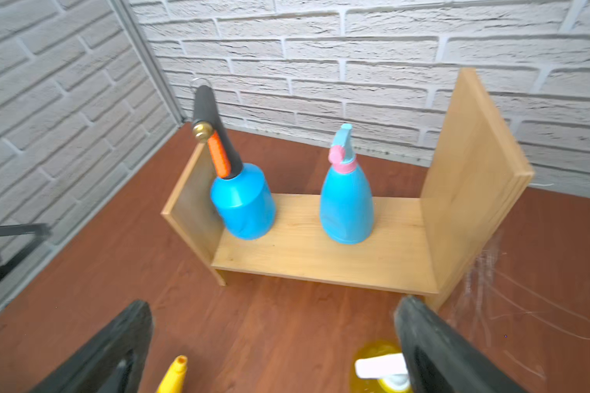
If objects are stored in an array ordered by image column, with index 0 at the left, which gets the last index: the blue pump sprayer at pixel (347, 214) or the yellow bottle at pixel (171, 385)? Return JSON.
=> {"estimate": "the blue pump sprayer"}
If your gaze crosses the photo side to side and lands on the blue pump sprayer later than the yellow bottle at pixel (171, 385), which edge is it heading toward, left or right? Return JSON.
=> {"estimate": "right"}
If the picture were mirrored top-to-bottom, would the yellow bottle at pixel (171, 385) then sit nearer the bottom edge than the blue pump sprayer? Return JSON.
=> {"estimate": "no"}
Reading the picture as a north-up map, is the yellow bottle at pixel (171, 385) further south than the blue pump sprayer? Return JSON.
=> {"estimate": "yes"}
